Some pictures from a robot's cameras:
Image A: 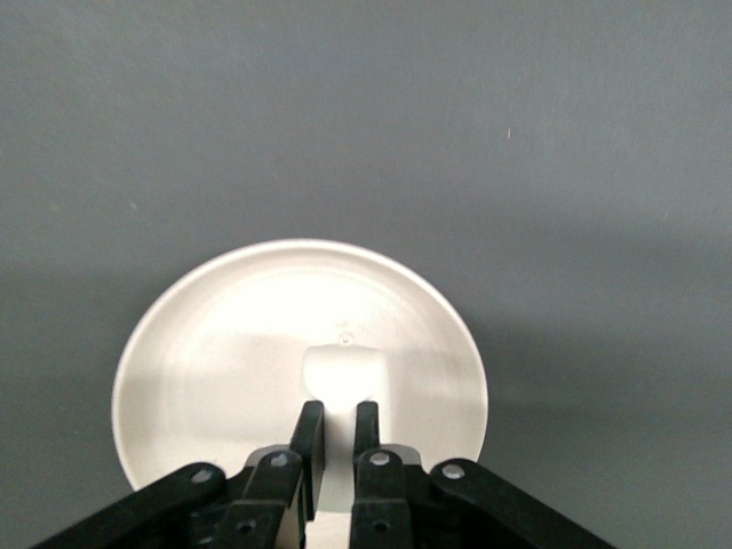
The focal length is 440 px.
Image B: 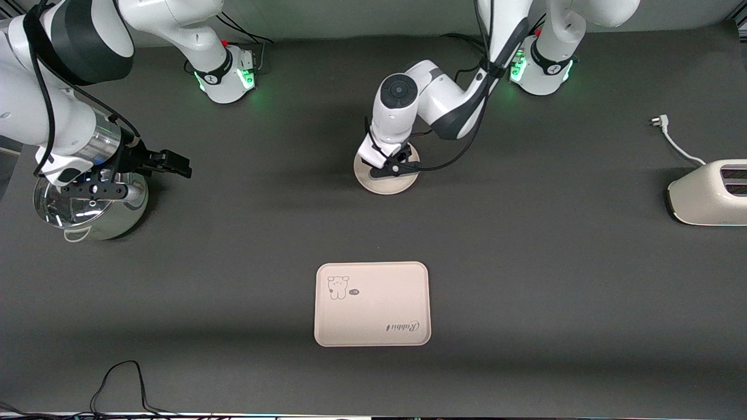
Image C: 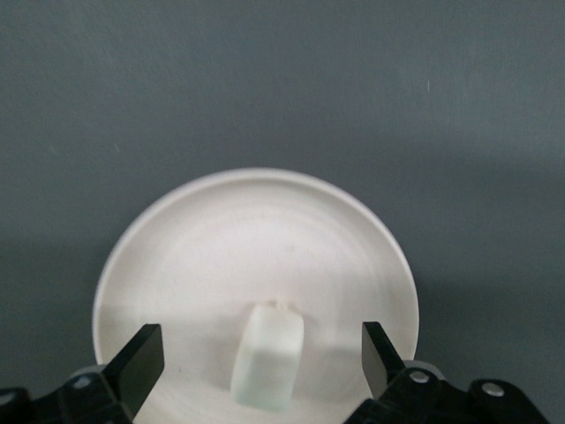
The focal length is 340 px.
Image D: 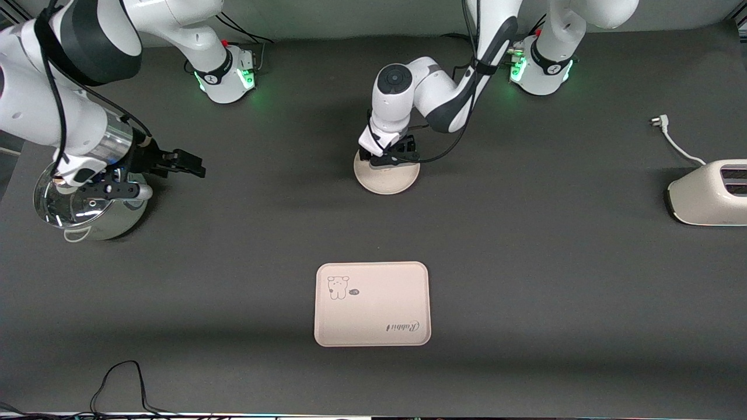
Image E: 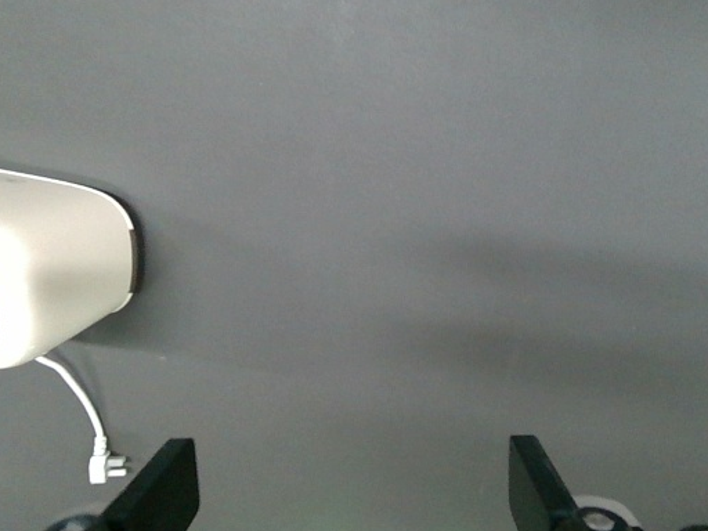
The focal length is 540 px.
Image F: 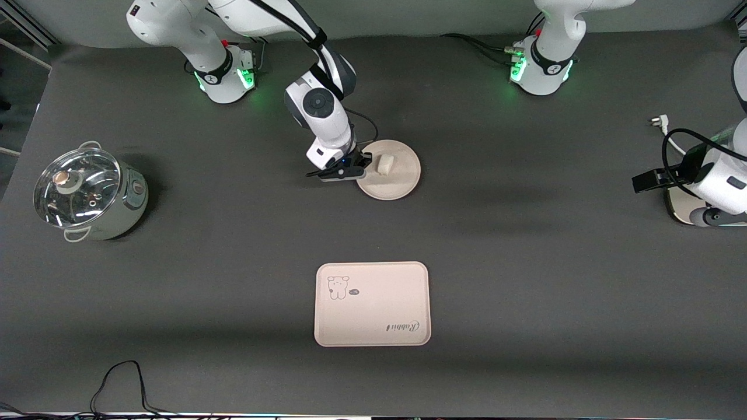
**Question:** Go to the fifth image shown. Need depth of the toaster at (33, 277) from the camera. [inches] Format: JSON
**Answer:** {"estimate_in": 16.9}

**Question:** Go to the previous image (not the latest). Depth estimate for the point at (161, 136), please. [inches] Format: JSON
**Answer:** {"estimate_in": 21.3}

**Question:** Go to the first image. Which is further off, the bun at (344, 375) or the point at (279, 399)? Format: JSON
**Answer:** {"estimate": "point at (279, 399)"}

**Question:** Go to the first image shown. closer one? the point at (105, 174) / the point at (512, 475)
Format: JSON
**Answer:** {"estimate": "point at (105, 174)"}

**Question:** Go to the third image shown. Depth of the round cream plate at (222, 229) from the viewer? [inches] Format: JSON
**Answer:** {"estimate_in": 8.9}

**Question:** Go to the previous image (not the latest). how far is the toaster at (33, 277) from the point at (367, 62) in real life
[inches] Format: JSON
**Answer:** {"estimate_in": 13.0}

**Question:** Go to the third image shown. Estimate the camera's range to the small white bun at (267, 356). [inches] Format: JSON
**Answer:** {"estimate_in": 8.3}

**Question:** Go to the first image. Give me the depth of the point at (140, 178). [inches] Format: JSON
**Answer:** {"estimate_in": 9.2}

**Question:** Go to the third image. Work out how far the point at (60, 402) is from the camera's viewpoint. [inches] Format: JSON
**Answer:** {"estimate_in": 3.9}

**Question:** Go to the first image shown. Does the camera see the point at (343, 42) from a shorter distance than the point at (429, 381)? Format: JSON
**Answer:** {"estimate": true}

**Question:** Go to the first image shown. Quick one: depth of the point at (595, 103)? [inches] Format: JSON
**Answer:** {"estimate_in": 9.7}

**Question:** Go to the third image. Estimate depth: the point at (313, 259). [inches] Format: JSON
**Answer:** {"estimate_in": 9.1}

